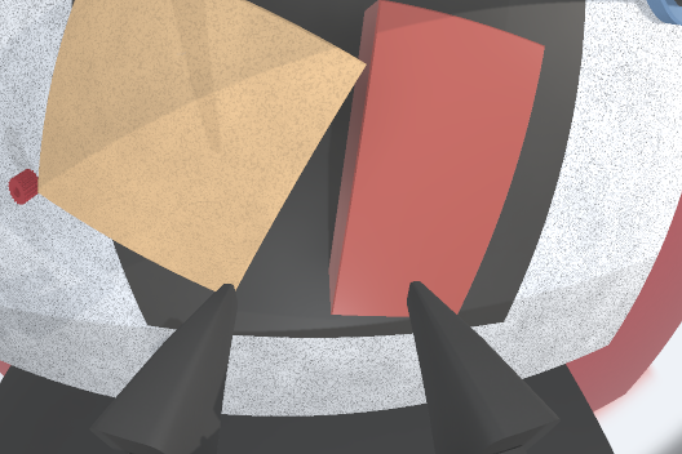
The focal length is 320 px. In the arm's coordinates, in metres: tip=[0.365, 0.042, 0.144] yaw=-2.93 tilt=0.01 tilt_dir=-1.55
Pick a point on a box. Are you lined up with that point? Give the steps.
Box: at (426, 155)
Spot straight below the gripper: (320, 182)
Offset right in the picture ≈ 0.050 m
Offset up in the picture ≈ 0.034 m
Picture right, in the arm's axes = (cos(yaw), sin(yaw)) = (cos(-2.93), sin(-2.93)) = (-0.978, -0.210)
Picture up, in the arm's axes = (-sin(yaw), cos(yaw)) = (0.210, -0.978)
Move = offset right * picture right + offset up * picture up = 0.050 * (-0.978, -0.210) + 0.034 * (0.210, -0.978) = (-0.042, -0.044) m
Goal = tip + move = (0.365, 0.042) + (-0.042, -0.044) = (0.323, -0.002) m
Length of the move = sqrt((-0.042)^2 + (-0.044)^2) = 0.061 m
Lined up (within 0.02 m)? 0.061 >= 0.02, so no
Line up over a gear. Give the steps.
Gear: at (25, 186)
Spot straight below the gripper: (320, 182)
Offset right in the picture ≈ -0.237 m
Offset up in the picture ≈ 0.012 m
Picture right, in the arm's axes = (cos(yaw), sin(yaw)) = (cos(-2.93), sin(-2.93)) = (-0.978, -0.210)
Picture up, in the arm's axes = (-sin(yaw), cos(yaw)) = (0.210, -0.978)
Move = offset right * picture right + offset up * picture up = -0.237 * (-0.978, -0.210) + 0.012 * (0.210, -0.978) = (0.234, 0.038) m
Goal = tip + move = (0.365, 0.042) + (0.234, 0.038) = (0.599, 0.080) m
Length of the move = sqrt(0.234^2 + 0.038^2) = 0.237 m
Lined up before the move (within 0.02 m)? 0.237 >= 0.02, so no
